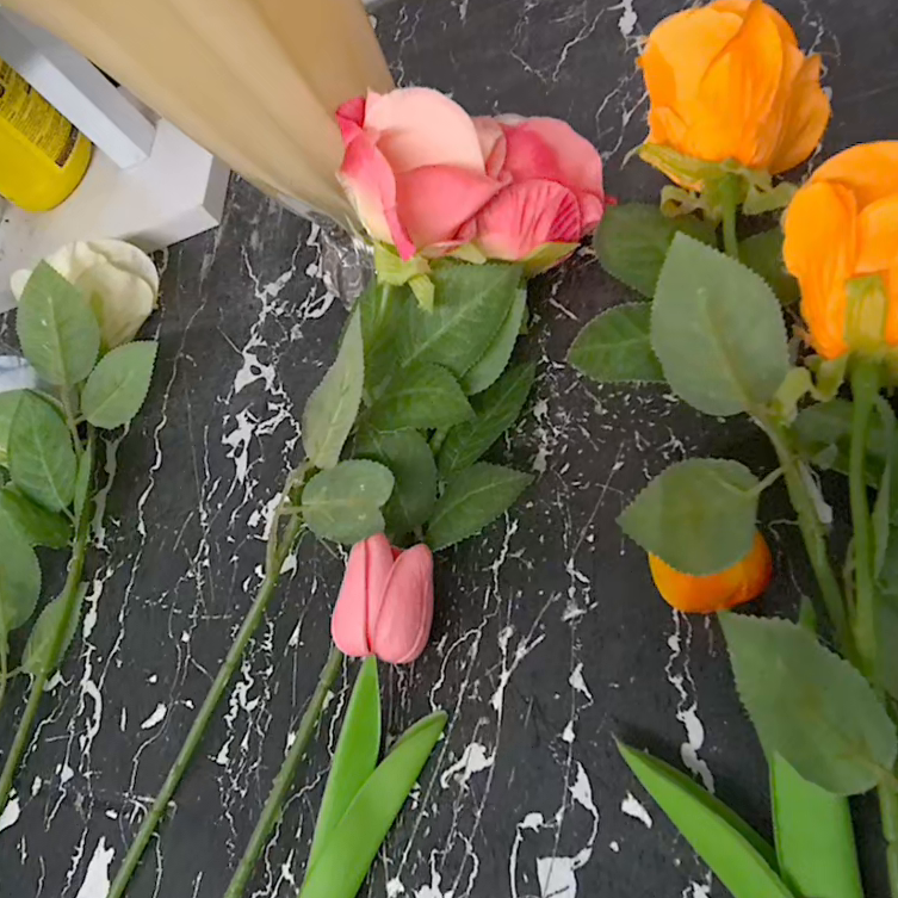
The span of the pink tulip seen at (385, 607) from edge to edge is 3 cm.
